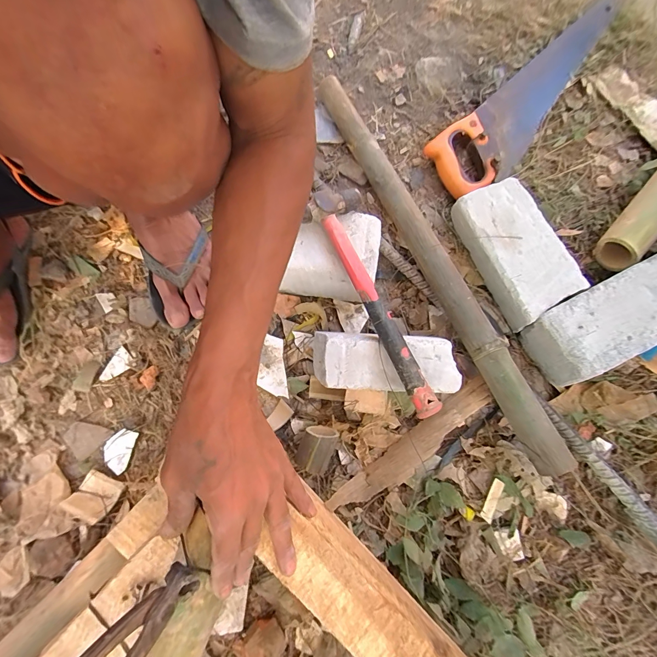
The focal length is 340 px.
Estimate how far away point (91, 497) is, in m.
0.46
